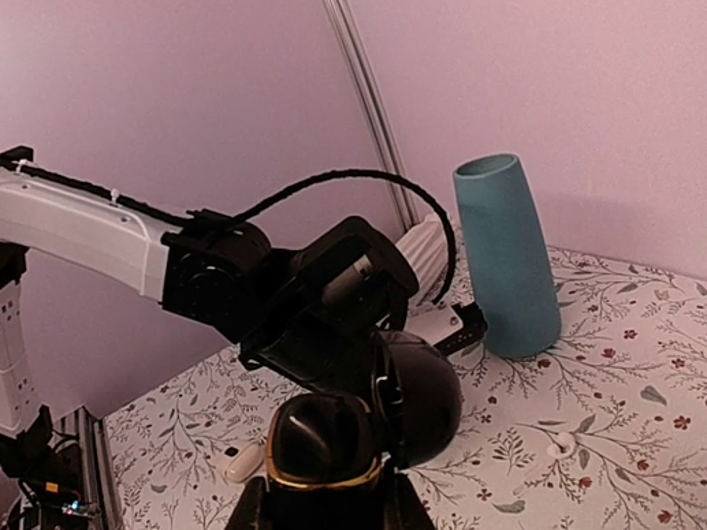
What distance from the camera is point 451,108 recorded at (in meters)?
0.73

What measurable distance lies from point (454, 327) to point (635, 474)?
20.6cm

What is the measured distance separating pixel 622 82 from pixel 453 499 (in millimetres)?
493

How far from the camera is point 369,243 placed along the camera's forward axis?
0.998ft

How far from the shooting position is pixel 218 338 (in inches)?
31.70

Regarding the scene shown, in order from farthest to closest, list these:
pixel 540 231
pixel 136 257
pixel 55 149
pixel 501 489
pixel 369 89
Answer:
pixel 369 89
pixel 55 149
pixel 540 231
pixel 501 489
pixel 136 257

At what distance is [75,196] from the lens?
0.998 feet

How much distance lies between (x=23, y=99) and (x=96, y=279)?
316 millimetres

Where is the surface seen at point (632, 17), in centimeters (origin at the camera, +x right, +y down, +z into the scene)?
(32.1, -27.7, 41.3)

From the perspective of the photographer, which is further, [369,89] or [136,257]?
[369,89]

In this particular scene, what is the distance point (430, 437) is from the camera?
0.08 metres

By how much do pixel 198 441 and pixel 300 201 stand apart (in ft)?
1.54

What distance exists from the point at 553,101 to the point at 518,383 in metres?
0.37

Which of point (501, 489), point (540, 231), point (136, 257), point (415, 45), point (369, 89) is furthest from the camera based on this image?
point (369, 89)

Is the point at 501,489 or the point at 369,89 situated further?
the point at 369,89

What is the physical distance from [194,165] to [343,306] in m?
0.53

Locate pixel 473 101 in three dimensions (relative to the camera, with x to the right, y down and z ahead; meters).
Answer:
(0.191, -0.254, 0.686)

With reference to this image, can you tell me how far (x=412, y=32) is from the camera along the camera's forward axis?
0.71 meters

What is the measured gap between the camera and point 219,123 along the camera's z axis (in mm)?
739

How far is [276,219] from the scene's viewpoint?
828 millimetres

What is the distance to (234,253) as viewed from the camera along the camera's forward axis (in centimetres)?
31.1

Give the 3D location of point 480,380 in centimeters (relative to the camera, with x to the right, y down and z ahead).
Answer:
(14.1, 12.7, 49.3)

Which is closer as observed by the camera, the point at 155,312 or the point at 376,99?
the point at 155,312
